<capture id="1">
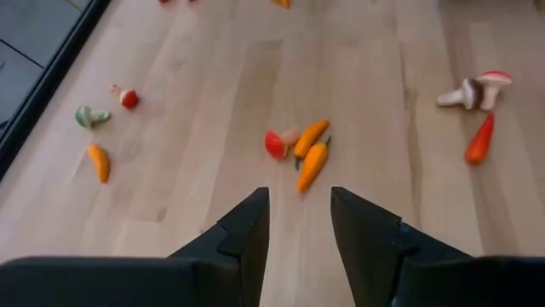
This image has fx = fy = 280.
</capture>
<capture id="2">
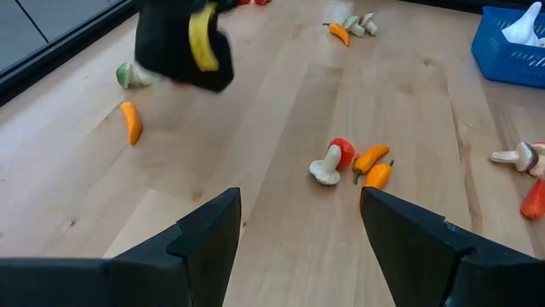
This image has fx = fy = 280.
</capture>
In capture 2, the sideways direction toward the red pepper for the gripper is right.
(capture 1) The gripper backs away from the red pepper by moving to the left.
